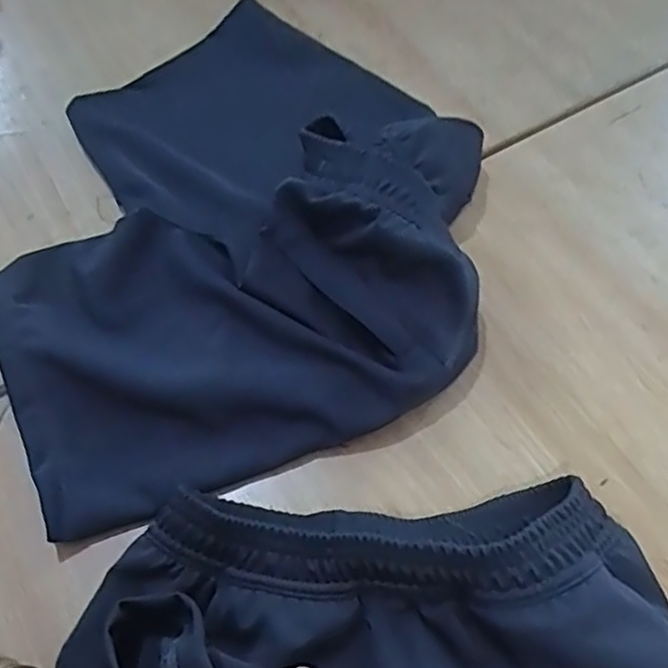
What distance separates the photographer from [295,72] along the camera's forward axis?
0.618 metres

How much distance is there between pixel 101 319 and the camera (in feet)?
1.560

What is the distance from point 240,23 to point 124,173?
187 mm

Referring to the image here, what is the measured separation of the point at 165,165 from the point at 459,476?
354 millimetres

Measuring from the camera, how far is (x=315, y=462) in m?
0.421

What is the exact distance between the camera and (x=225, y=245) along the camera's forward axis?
0.502 metres

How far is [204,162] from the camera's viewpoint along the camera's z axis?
58.4 centimetres

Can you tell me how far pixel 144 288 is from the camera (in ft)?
1.619

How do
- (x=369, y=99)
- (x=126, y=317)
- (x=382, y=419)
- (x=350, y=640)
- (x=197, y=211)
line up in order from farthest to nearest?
(x=369, y=99)
(x=197, y=211)
(x=126, y=317)
(x=382, y=419)
(x=350, y=640)

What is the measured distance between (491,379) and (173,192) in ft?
0.965

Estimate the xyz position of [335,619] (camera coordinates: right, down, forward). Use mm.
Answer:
(0, 150, 336)

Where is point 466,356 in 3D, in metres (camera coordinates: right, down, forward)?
(0.085, 0.017, 0.449)

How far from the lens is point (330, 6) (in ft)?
2.250

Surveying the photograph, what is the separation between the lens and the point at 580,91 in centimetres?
60.8

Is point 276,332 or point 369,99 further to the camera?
point 369,99

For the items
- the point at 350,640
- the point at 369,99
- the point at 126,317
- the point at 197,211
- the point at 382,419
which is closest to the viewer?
the point at 350,640

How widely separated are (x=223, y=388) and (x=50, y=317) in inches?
5.33

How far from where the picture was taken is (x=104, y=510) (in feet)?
1.276

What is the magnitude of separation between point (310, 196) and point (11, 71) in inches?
14.64

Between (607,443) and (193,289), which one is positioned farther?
(193,289)

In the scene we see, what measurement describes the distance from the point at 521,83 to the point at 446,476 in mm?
366

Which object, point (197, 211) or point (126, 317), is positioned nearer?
point (126, 317)

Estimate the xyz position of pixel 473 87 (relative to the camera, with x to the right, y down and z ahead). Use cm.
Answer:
(11.6, -20.4, 61.5)
